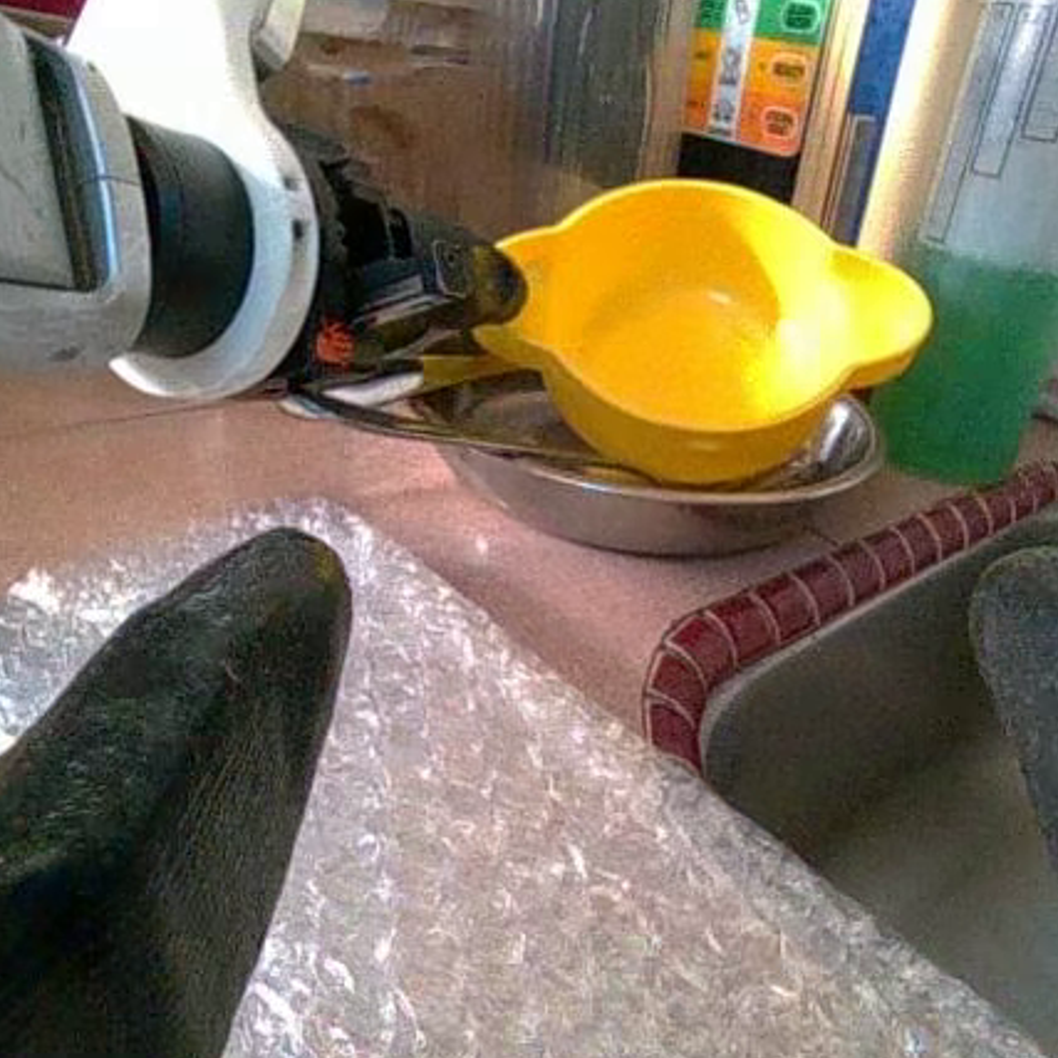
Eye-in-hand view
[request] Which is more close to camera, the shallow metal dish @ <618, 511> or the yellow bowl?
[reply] Closer: the shallow metal dish
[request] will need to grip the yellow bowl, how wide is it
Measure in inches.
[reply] 4 inches wide.
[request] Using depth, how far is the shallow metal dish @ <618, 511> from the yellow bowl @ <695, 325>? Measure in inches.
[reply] ~4 inches
